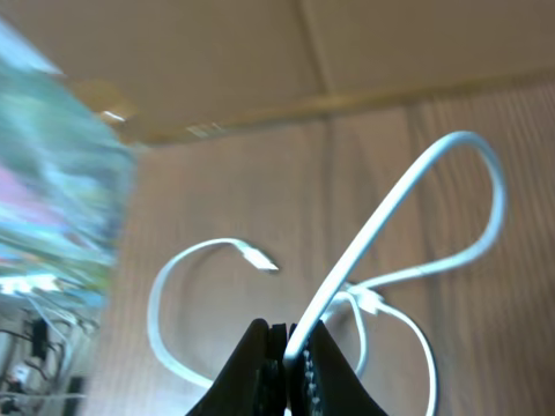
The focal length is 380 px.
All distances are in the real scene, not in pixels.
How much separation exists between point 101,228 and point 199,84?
401 millimetres

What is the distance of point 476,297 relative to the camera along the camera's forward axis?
0.24 metres

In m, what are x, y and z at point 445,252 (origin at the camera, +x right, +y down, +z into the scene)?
(0.115, 0.031, 0.254)

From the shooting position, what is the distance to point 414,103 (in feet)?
1.02

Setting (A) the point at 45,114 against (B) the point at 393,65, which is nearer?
(B) the point at 393,65

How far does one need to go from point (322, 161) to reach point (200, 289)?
0.14 metres

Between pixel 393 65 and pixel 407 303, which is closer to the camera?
pixel 407 303

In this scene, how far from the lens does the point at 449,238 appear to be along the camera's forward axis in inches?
10.10

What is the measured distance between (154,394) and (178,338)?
42mm

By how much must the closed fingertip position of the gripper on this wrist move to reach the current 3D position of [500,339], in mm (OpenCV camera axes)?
(133, 46, 127)

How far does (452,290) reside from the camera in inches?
9.53

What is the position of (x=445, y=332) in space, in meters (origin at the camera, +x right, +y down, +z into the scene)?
(0.106, 0.079, 0.233)

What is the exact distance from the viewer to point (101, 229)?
625 millimetres

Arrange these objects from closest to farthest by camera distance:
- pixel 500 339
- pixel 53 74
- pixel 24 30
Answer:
pixel 500 339 → pixel 24 30 → pixel 53 74

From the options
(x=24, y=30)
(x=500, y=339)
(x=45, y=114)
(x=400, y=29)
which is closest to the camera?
(x=500, y=339)

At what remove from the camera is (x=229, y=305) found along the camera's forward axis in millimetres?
286

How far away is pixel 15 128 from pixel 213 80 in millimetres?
246

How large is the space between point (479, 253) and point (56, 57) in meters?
0.35

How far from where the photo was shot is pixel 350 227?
0.927 ft

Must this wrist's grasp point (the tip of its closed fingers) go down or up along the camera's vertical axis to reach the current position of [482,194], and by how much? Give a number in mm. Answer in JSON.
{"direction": "up", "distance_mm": 43}

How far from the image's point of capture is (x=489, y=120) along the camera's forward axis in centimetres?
28.4

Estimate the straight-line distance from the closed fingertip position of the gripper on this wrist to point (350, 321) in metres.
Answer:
0.17

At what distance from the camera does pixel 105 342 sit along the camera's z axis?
1.002ft

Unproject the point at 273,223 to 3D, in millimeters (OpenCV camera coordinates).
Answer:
(-3, 13, 304)

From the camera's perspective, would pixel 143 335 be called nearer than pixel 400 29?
No

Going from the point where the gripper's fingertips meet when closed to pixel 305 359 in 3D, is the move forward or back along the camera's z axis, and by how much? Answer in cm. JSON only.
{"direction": "back", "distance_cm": 2.0}

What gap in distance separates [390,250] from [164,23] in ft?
0.74
